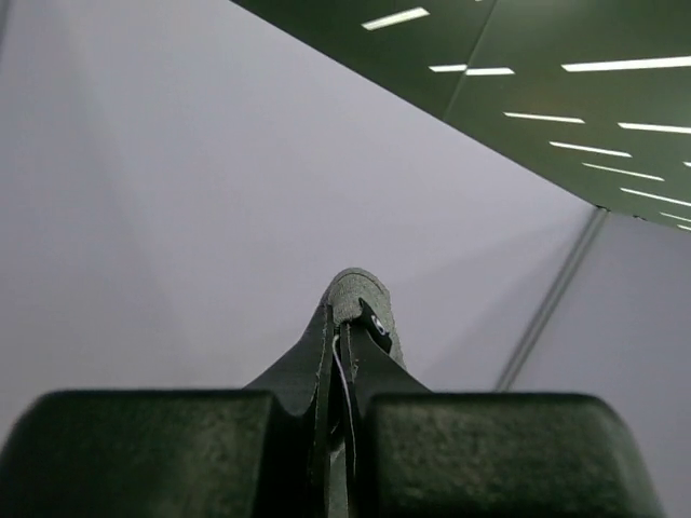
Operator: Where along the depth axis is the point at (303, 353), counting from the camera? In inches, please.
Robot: 3.9
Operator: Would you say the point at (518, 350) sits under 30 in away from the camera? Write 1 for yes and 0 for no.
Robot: 0
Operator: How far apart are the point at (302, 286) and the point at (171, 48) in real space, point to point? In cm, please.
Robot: 41.9
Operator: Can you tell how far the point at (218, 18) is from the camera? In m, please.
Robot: 0.547
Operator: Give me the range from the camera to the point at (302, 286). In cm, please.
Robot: 76.4
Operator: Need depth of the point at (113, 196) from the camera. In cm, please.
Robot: 60.7
